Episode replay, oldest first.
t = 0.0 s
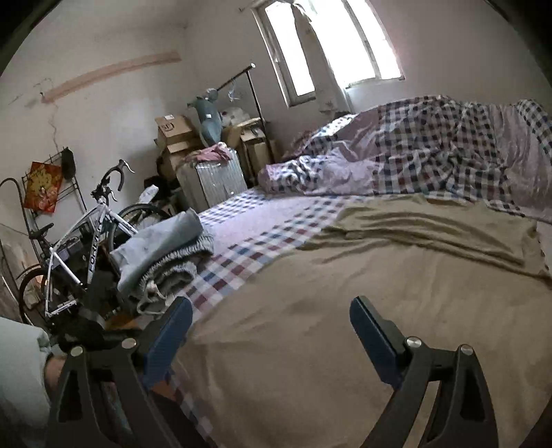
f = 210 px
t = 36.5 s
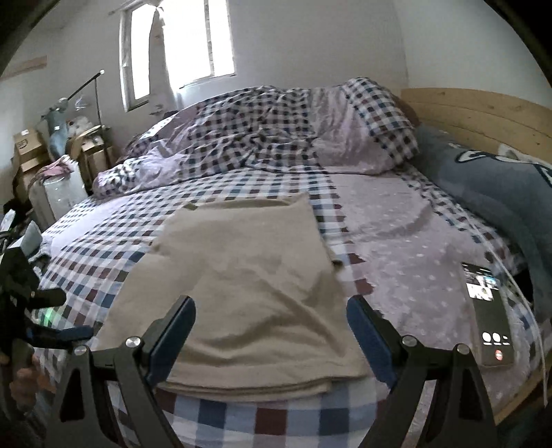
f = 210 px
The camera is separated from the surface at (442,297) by 18.2cm.
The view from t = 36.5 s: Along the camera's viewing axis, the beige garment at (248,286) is 22.9cm out.
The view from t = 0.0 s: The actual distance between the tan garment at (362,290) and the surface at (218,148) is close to 140.2cm.
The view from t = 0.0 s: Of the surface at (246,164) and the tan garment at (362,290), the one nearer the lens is the tan garment at (362,290).
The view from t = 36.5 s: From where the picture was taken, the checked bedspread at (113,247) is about 34.6cm away.
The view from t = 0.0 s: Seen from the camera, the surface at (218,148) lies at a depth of 136.6cm.
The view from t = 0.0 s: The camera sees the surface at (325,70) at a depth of 98.8cm.
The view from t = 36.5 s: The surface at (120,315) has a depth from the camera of 19.7cm.
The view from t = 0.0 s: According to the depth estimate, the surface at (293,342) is 22.7cm from the camera.
